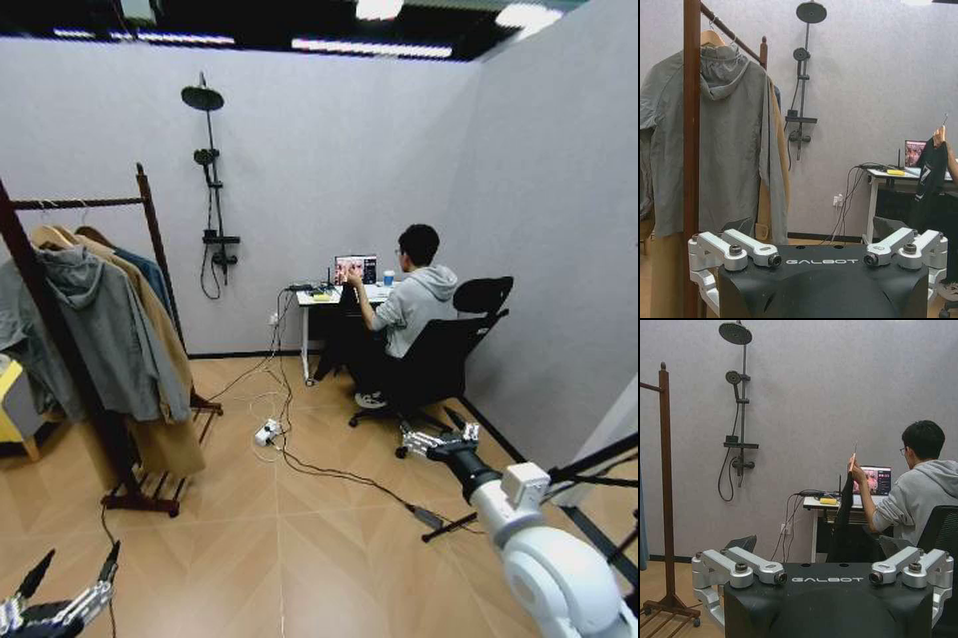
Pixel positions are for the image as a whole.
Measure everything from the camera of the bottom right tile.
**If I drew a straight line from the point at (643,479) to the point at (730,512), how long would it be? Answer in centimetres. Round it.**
roughly 83 centimetres

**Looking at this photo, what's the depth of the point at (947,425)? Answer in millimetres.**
roughly 2076 millimetres

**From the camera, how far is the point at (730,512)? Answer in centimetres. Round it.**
roughly 232 centimetres

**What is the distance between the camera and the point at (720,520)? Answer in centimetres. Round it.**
roughly 234 centimetres

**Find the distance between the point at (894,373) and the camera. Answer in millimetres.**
roughly 2069 millimetres

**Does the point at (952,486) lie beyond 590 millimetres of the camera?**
yes

